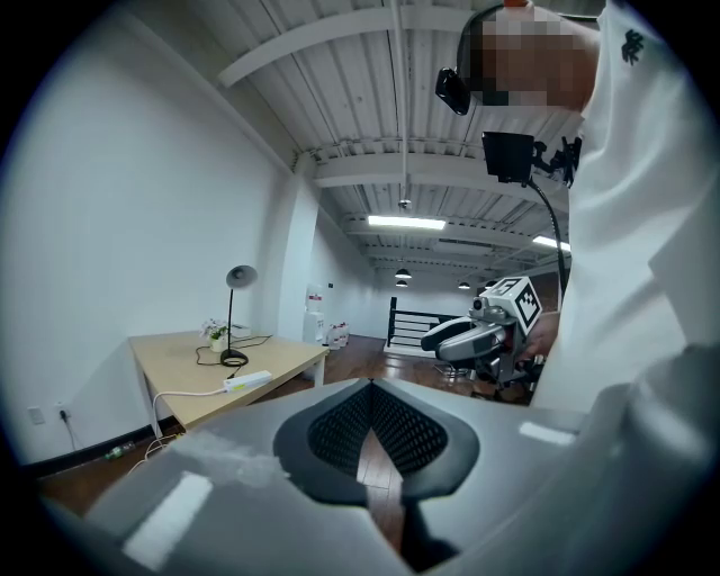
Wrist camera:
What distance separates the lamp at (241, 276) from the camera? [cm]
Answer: 71.1 centimetres.
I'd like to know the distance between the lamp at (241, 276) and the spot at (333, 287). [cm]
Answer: 274.9 centimetres.
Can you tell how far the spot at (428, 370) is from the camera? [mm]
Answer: 2598 millimetres.
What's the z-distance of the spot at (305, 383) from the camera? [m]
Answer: 1.886 metres.
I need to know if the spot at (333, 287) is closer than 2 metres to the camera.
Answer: No.
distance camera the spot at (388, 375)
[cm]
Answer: 235.1 centimetres.
